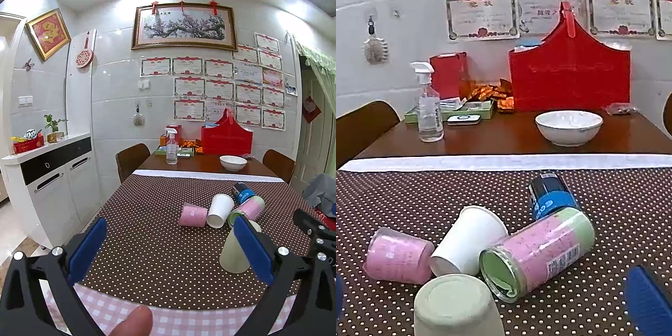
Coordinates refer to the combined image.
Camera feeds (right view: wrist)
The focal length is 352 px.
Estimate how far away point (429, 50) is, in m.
1.34
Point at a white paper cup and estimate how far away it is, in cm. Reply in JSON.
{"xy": [468, 242], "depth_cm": 40.9}
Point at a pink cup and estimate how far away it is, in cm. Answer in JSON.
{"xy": [398, 256], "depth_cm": 39.8}
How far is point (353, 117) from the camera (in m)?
1.08
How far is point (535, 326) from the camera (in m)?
0.34
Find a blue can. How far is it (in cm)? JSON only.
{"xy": [551, 198], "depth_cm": 47.1}
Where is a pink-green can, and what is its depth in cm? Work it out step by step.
Position in the image: (536, 255)
Opposite edges: (523, 228), (552, 278)
Apparent span = √((552 - 523)² + (278 - 228)²) = 58 px
Real span ≈ 6.6 cm
Depth = focal length × real span / apparent span = 352 × 6.6 / 58 = 40.1 cm
